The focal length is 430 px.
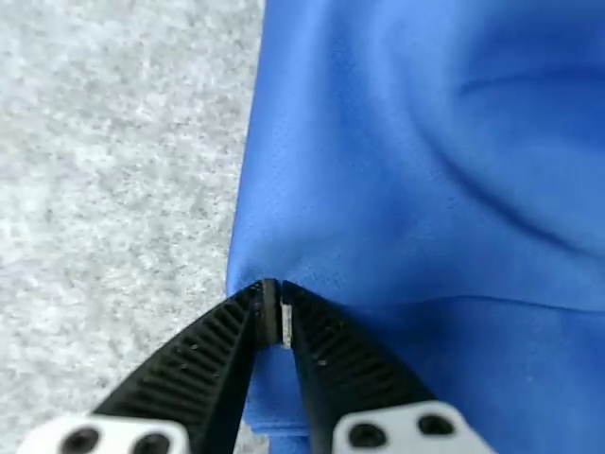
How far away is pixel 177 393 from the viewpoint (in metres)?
0.08

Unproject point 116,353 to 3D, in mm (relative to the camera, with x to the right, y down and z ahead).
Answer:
(-48, 36, 118)

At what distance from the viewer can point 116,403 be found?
0.08 meters

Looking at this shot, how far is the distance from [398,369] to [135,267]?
2.77 inches

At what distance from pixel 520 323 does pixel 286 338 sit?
6.4 cm

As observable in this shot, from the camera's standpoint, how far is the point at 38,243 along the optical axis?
0.11 m

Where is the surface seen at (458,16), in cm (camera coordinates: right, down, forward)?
(3.9, -4.8, 10.1)

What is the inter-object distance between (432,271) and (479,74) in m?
0.05

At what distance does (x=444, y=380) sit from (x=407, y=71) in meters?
0.08

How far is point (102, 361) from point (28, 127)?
65 millimetres

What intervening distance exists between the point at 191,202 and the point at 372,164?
0.158ft

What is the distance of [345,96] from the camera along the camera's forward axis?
0.353ft

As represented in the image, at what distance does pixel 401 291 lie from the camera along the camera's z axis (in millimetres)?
117

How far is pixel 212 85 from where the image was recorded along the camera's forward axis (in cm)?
11.0

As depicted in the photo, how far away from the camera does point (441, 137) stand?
108mm

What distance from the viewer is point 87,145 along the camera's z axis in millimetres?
114

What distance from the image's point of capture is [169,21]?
0.11 m

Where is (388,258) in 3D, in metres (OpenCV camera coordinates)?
(0.026, 0.010, 0.115)
